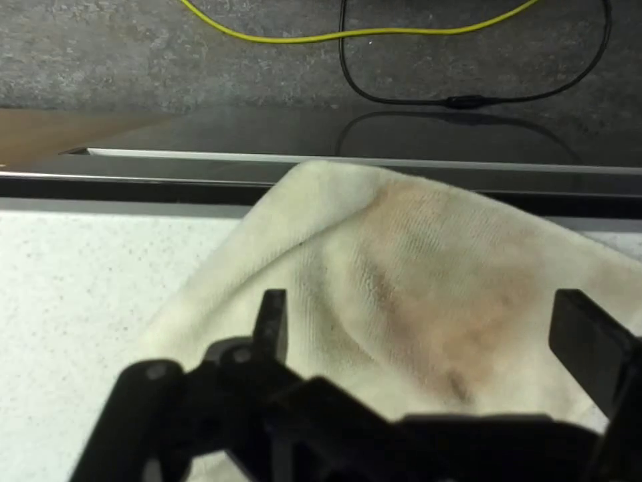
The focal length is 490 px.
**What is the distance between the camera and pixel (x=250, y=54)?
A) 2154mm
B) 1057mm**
B

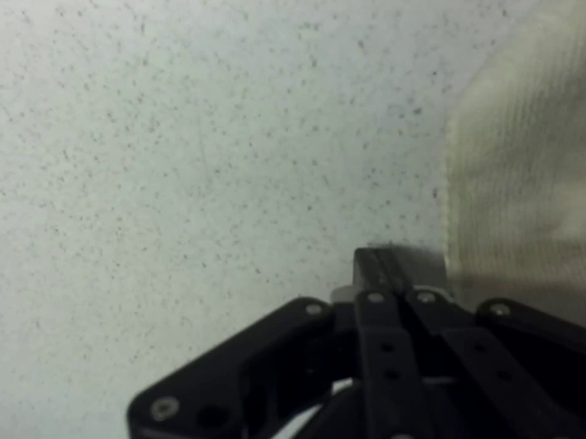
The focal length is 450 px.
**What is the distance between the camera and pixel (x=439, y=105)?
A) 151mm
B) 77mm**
A

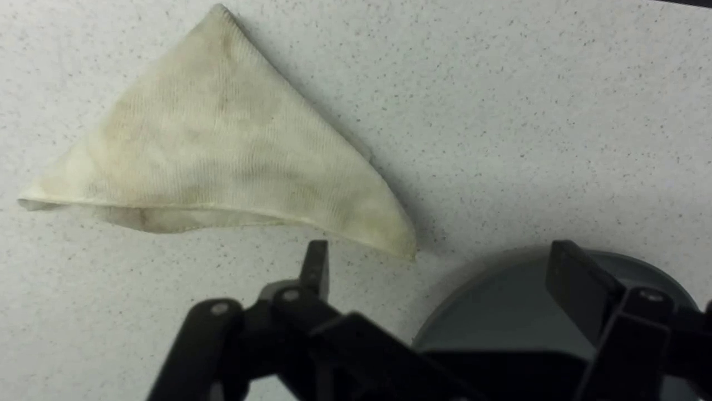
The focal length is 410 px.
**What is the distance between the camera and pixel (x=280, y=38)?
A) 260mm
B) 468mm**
A

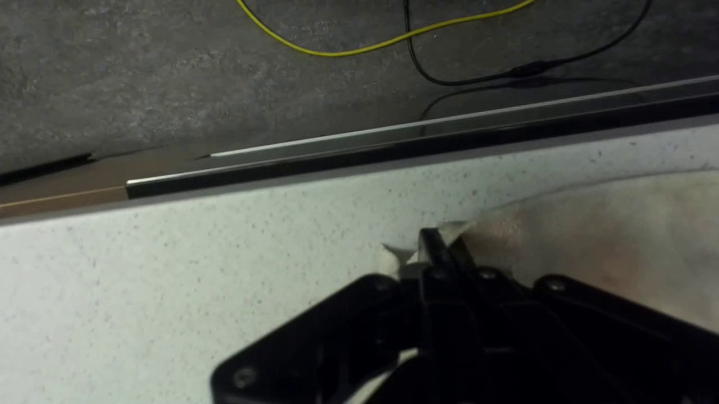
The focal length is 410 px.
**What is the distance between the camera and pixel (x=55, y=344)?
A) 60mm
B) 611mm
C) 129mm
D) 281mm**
D

